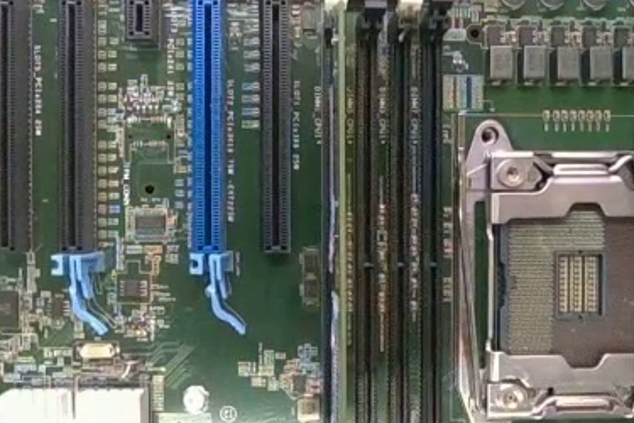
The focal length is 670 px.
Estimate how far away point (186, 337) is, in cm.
21.0
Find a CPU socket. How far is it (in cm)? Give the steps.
Location: (580, 317)
Edges: (586, 153), (586, 417)
Apparent size = 417 - 153 = 264 px
Real size ~ 8.3 cm
Depth = focal length * real size / apparent size = 670 * 8.3 / 264 = 21.1 cm
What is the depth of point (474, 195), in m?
0.209
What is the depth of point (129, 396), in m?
0.202
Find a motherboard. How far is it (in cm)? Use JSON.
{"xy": [420, 151], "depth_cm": 20.9}
